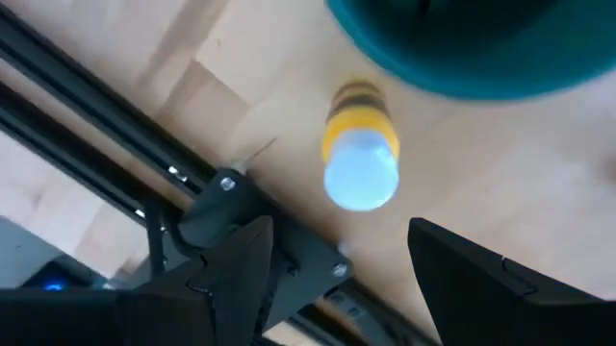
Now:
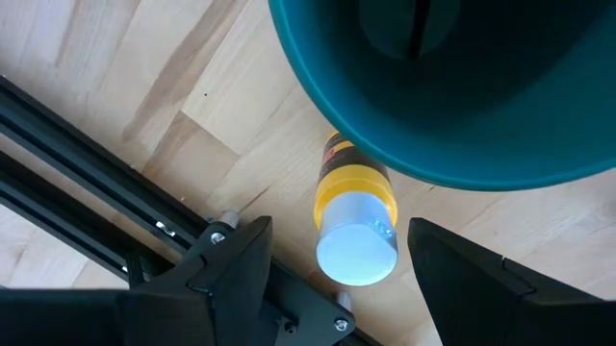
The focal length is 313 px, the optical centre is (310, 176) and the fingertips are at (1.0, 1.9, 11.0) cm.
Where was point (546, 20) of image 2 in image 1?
out of view
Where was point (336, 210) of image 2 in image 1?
[341, 144]
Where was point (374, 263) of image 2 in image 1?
[377, 186]
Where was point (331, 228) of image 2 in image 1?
[336, 156]
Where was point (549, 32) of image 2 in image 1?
out of view
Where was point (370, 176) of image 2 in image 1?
[374, 115]
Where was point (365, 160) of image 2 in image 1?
[371, 101]
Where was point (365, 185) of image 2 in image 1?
[368, 123]
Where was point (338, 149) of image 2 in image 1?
[347, 94]
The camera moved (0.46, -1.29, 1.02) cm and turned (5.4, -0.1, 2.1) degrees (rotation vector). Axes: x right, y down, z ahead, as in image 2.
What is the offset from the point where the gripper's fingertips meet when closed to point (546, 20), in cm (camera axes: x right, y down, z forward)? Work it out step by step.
Match in image 1: out of view, so can't triangulate
Estimated depth ≈ 9.5 cm
Right of the camera = (x - centre x) * depth / focal length = (546 - 310) * 9.5 / 313 = 7.2 cm
Down from the camera = (y - centre y) * depth / focal length = (20 - 176) * 9.5 / 313 = -4.7 cm
From the fingertips = (right, down, depth) - fingertips = (7.2, -4.7, 9.5) - (1.0, 1.9, 11.0) = (6.2, -6.6, -1.5) cm
Would the fingertips close on that exact spot? no
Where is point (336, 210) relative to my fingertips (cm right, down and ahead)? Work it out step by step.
Match in image 1: (341, 144)
Lens distortion: small
Without the rotation = (341, 144) rotated by (-5.4, 0.1, -2.1) degrees = (341, 172)
Parallax in y = 172 - 210 = -38 px
Pixels from centre = 172 - 176 = -4 px
Depth = (focal length * move down - pixels from centre * move ahead) / parallax = (313 * (-1.29) - (-4) * 1.02) / (-38) = (-403.77 - (-4.08)) / (-38) = -399.69 / (-38) = 10.5 cm
Right of the camera = (x - centre x) * depth / focal length = (336 - 310) * 10.5 / 313 = 0.9 cm
Down from the camera = (y - centre y) * depth / focal length = (210 - 176) * 10.5 / 313 = 1.1 cm
From the fingertips = (right, down, depth) - fingertips = (0.9, 1.1, 10.5) - (1.0, 1.9, 11.0) = (-0.1, -0.8, -0.5) cm
Would the fingertips close on that exact spot? yes
